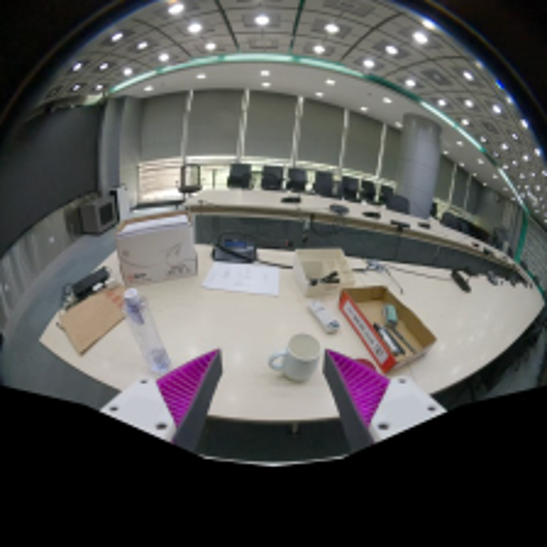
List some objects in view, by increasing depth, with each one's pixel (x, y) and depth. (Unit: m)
1. clear plastic bottle: [137, 313]; 0.346 m
2. white ceramic mug: [299, 357]; 0.498 m
3. white remote control: [321, 313]; 0.679 m
4. white cardboard box: [152, 247]; 0.685 m
5. white paper sheet: [230, 277]; 0.853 m
6. black electronic device: [235, 250]; 0.989 m
7. black electronic device: [338, 208]; 2.076 m
8. black office chair: [399, 203]; 3.152 m
9. black office chair: [272, 179]; 4.453 m
10. black office chair: [240, 177]; 4.502 m
11. black office chair: [323, 181]; 4.663 m
12. black office chair: [296, 179]; 4.757 m
13. black office chair: [350, 186]; 5.073 m
14. black office chair: [367, 189]; 5.195 m
15. black office chair: [384, 194]; 5.357 m

